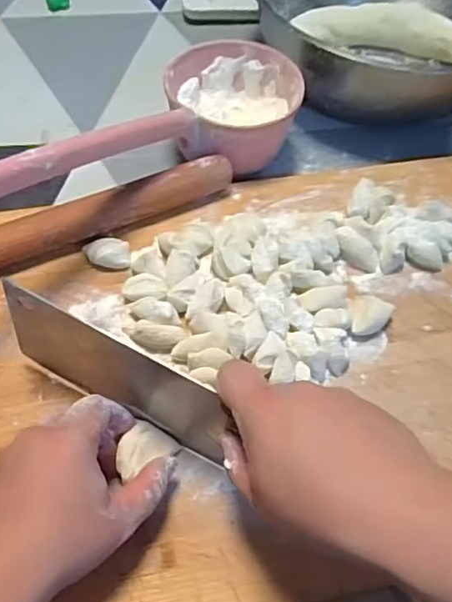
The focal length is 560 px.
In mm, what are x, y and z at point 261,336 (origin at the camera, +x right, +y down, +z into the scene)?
(25, 27, 409)

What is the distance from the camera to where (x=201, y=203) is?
51.1 centimetres

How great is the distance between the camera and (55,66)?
2.303ft

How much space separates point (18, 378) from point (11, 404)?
2.0 centimetres

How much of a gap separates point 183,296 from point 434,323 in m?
0.199

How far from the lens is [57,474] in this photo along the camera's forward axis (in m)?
0.281

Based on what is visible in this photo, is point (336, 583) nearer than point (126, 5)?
Yes

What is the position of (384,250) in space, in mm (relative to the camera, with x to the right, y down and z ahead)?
(127, -38, 470)

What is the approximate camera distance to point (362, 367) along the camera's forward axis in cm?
42.4

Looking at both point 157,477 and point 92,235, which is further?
point 92,235

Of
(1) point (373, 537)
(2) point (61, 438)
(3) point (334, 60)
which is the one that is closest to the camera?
(1) point (373, 537)

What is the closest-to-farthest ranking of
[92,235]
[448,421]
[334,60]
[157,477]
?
[157,477], [448,421], [92,235], [334,60]

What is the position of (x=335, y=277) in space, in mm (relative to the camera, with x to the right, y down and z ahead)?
(88, -17, 468)

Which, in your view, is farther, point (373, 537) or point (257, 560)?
point (257, 560)

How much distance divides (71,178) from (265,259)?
20.8cm

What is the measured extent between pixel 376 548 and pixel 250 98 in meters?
0.458

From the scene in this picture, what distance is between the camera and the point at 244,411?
0.277 m

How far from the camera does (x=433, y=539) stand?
22.8 cm

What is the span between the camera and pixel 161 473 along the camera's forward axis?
325 millimetres

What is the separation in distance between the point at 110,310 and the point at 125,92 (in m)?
0.303

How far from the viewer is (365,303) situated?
17.24 inches

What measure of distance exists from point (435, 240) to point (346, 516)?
12.07 inches

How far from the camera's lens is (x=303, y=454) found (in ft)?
0.822
